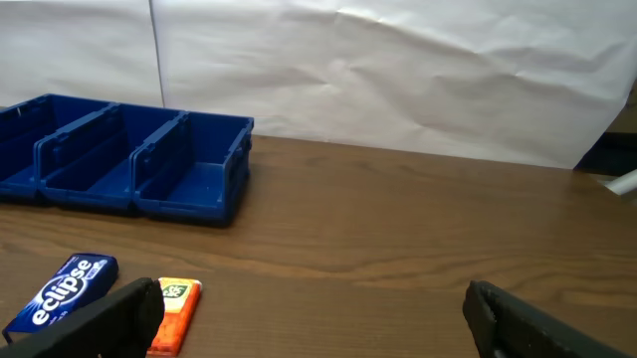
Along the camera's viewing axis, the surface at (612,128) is 60 cm out.
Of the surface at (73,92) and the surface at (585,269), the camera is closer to the surface at (585,269).
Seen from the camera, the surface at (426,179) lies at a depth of 54 cm.
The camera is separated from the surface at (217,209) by 34 cm.
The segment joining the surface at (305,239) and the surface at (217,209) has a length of 10 cm.
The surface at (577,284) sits 36 cm from the camera.
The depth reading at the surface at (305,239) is 37 cm.
